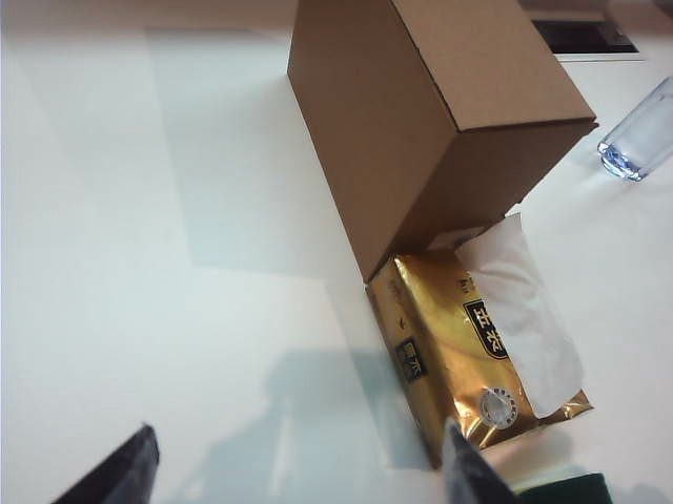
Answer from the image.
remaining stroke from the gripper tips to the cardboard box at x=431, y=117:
187 millimetres
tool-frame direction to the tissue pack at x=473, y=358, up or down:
down
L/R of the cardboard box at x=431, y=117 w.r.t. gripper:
right
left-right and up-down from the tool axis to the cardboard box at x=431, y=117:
52 millimetres to the right, then 21 millimetres up
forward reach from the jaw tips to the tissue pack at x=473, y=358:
164 millimetres
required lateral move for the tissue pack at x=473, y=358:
right
